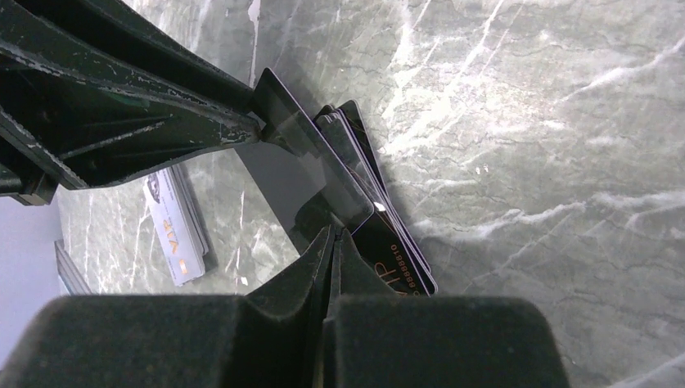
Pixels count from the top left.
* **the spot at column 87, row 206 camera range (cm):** 46.7
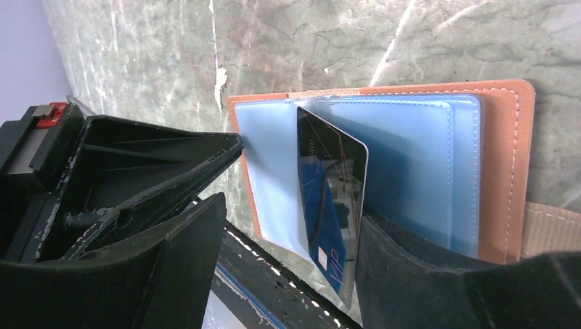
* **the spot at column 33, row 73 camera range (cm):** 54.0
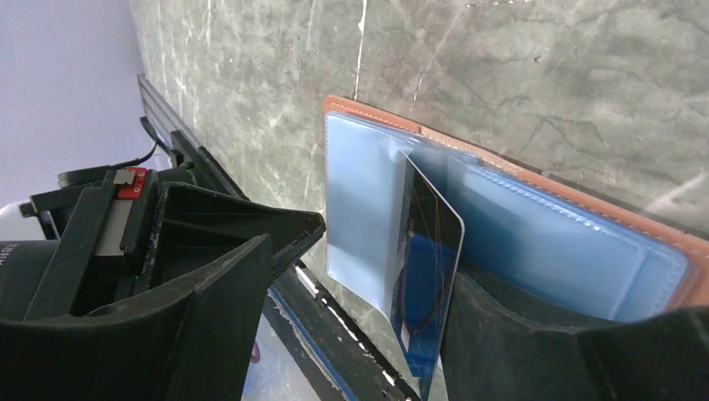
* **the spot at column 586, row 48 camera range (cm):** 9.1
